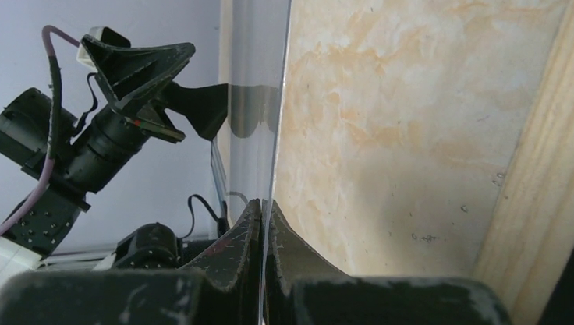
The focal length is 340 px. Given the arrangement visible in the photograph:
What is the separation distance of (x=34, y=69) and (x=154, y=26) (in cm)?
20.9

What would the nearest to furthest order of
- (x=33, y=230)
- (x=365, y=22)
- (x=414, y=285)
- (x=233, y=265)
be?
(x=414, y=285) < (x=233, y=265) < (x=365, y=22) < (x=33, y=230)

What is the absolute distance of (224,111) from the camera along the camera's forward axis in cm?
37.8

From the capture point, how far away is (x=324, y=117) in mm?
188

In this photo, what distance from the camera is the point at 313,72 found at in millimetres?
199

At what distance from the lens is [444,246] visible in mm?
108

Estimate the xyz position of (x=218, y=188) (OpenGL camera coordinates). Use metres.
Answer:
(-0.130, -0.049, -0.637)

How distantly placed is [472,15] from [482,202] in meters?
0.051

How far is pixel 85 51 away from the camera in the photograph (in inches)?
12.43

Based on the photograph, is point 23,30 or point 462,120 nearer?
point 462,120

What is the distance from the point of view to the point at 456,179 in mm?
102

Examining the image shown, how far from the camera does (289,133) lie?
24.4 centimetres

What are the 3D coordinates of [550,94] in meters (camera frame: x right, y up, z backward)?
(0.054, 0.014, -0.071)

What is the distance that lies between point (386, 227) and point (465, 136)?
0.053 metres

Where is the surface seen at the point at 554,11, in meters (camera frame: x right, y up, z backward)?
(0.058, 0.033, -0.074)

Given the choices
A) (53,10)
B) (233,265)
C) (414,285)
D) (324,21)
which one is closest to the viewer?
(414,285)

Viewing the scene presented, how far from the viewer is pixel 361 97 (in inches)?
5.93

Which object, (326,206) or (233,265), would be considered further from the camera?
(326,206)

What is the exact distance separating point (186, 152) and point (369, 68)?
1.983 feet

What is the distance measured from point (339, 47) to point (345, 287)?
0.500 feet

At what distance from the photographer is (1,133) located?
12.71 inches

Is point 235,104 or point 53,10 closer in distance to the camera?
point 235,104

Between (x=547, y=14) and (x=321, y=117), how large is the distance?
122mm
